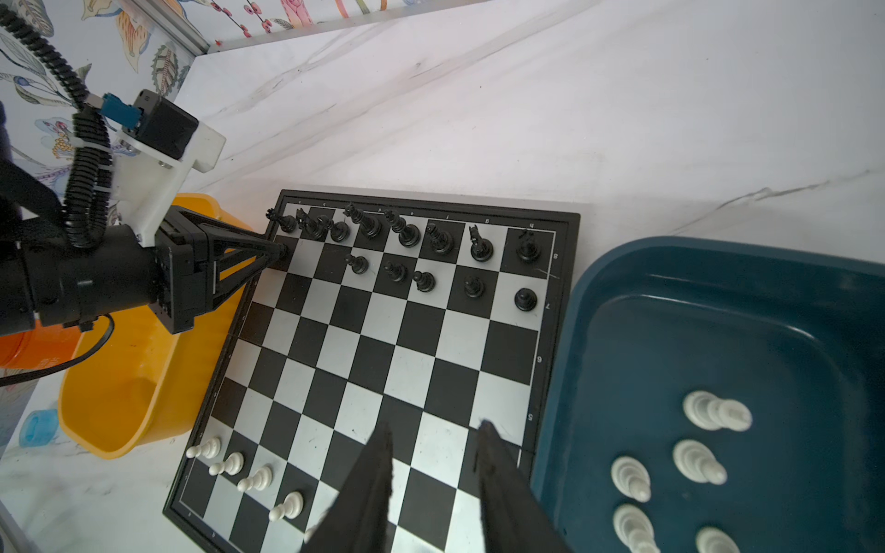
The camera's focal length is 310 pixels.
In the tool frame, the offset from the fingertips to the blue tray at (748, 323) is 19.9 centimeters to the right, 3.1 centimeters down and 9.1 centimeters forward.
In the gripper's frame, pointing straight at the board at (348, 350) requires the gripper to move down.
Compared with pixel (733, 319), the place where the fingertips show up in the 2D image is lower.
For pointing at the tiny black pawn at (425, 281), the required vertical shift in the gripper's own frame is down.
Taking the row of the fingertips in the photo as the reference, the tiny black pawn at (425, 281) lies above it.
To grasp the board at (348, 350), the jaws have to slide left.
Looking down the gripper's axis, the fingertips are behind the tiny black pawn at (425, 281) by 15.2 centimeters.
